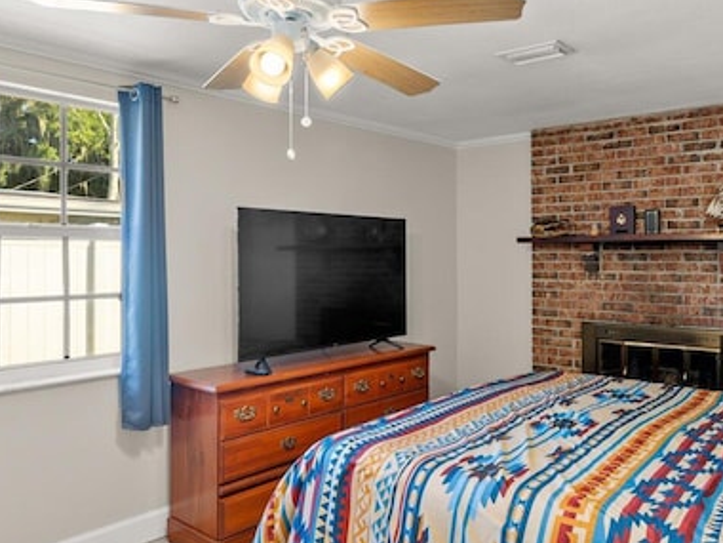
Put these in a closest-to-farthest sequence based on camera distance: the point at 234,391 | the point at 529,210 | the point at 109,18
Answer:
the point at 109,18 → the point at 234,391 → the point at 529,210

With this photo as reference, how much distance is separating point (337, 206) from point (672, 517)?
10.1 feet

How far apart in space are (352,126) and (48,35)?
208 centimetres

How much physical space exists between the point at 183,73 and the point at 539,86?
1.91 m

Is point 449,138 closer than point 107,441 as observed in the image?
No

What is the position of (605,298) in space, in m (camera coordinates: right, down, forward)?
(1.73, 0.19, 4.39)

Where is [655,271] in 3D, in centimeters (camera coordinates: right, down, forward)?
(198, 0, 416)

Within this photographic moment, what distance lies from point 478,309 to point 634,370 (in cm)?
135

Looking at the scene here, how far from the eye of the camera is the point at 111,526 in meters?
3.26

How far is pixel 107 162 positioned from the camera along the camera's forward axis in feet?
11.1

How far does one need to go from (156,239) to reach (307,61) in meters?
1.53

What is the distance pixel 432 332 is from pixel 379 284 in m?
1.01

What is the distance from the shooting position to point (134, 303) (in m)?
3.18

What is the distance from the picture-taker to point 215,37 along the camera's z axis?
2.75 meters

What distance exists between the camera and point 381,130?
462cm

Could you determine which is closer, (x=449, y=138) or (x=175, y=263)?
(x=175, y=263)

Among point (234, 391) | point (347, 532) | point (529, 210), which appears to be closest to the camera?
point (347, 532)

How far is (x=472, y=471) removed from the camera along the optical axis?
1.98 m

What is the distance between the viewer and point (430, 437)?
2330 millimetres

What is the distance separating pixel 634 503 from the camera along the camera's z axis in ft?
5.60

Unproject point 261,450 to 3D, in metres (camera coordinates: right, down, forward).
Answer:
(-0.49, 0.89, 3.27)

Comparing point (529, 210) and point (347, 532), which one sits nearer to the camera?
point (347, 532)

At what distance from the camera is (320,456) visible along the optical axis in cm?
228
